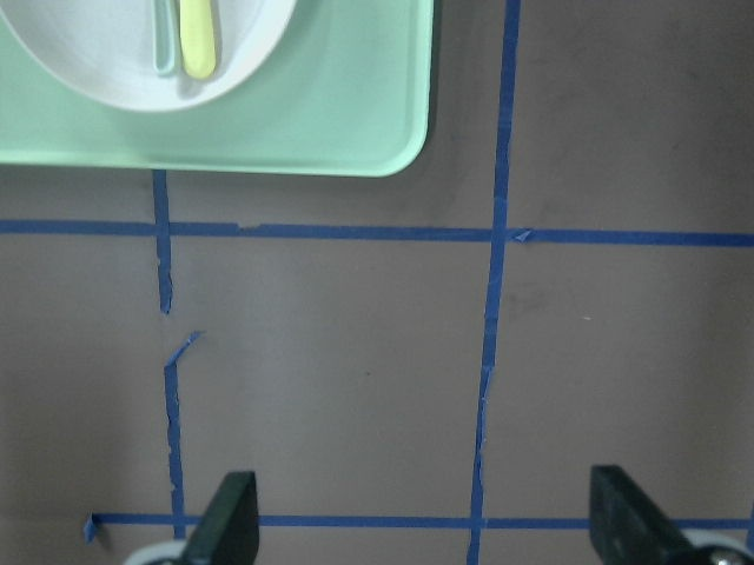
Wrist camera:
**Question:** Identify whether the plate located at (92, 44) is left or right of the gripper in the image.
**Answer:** left

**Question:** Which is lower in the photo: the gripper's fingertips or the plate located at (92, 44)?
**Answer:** the gripper's fingertips

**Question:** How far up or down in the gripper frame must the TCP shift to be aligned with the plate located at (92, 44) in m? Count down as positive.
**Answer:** -0.197

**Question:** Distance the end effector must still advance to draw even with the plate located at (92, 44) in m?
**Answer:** 0.224

